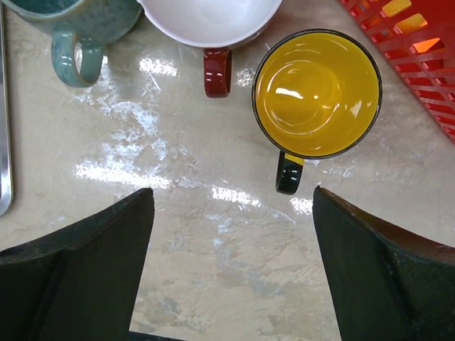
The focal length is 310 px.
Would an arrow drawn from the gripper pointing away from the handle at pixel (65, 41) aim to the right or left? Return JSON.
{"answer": "right"}
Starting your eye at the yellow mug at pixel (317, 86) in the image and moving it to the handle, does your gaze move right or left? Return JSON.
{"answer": "left"}
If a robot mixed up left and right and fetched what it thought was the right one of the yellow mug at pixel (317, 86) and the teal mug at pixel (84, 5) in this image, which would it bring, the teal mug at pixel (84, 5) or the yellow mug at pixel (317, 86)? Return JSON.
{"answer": "the teal mug"}
